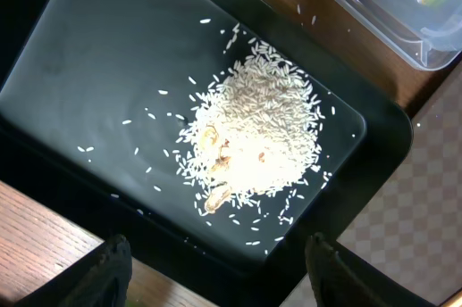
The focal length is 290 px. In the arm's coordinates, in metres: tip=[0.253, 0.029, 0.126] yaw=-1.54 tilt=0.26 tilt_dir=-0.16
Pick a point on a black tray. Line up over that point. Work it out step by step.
Black tray: at (237, 278)
Going straight down, the gripper lands at: (207, 157)
Offset right in the image ≈ 0.026 m
Offset up in the image ≈ -0.107 m
Image right, in the arm's axes = (cos(yaw), sin(yaw)) = (cos(-1.54), sin(-1.54)) = (0.031, -1.000)
Image up, in the arm's axes = (-sin(yaw), cos(yaw)) = (1.000, 0.031)
Move = offset right × image right + offset up × image up = 0.026 × (0.031, -1.000) + (-0.107) × (1.000, 0.031) = (-0.106, -0.029) m
New position = tip + move = (0.253, 0.029) + (-0.106, -0.029) = (0.147, 0.000) m
Length of the move = √((-0.106)² + (-0.029)²) = 0.110 m
Lined up already (within 0.02 m)? 0.110 ≥ 0.02, so no
